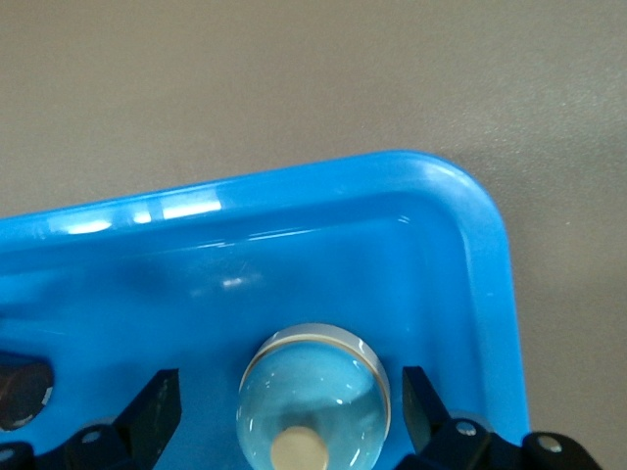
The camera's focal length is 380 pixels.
Prompt: What's the sideways correction so the jaws line up with the tray located at (470, 225)? Answer in m.
Response: 0.062m to the right

Prompt: The tray located at (470, 225) relative to the end effector axis, up/down, as seen from the wrist camera? Answer in m.
Response: 0.067m up

Prompt: distance gripper fingertips→the shiny domed bell located at (311, 400)? Answer in m.
Response: 0.031m

